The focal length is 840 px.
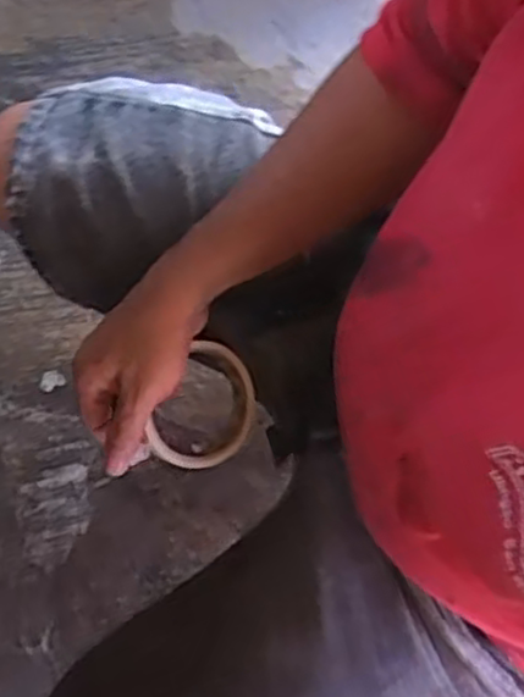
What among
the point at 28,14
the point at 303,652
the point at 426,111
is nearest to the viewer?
the point at 426,111

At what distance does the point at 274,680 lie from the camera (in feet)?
1.81

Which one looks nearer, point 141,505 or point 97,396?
point 97,396

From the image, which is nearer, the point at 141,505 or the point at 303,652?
the point at 303,652

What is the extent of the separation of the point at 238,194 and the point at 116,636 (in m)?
0.36

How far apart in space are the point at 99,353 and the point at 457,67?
0.29 m

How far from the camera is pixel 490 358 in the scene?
1.209ft

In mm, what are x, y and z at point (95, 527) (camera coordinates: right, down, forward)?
(-164, 174, 824)

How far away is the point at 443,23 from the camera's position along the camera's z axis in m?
0.44

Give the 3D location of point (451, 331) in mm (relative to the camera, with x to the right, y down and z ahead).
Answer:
(88, -9, 406)

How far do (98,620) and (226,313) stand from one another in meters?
0.39

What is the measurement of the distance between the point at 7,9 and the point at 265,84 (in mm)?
315

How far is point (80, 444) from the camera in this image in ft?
2.80

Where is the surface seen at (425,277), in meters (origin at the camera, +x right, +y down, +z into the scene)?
(0.081, -0.037, 0.430)

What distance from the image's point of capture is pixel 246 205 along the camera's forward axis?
526 mm

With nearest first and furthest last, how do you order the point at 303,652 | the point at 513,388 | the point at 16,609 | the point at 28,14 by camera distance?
the point at 513,388, the point at 303,652, the point at 16,609, the point at 28,14

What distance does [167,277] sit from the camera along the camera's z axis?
1.742ft

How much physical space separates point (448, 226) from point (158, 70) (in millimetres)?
622

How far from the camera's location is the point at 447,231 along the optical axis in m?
0.40

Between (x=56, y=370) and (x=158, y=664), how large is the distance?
1.150ft

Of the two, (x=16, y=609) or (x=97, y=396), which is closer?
(x=97, y=396)

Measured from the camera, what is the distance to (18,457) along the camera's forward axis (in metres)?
0.85

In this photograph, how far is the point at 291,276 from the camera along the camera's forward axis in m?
0.58
